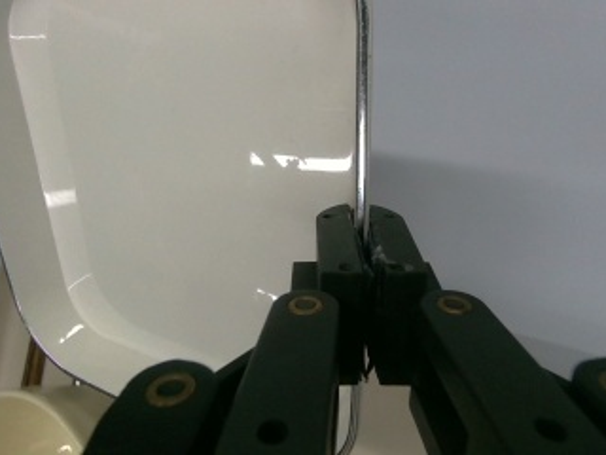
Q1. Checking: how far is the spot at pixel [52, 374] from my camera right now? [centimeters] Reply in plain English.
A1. From where the picture was taken, the spot at pixel [52, 374] is about 27.8 centimeters away.

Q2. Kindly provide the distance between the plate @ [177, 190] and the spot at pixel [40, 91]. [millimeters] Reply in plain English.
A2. The straight-line distance between the plate @ [177, 190] and the spot at pixel [40, 91] is 65 millimeters.

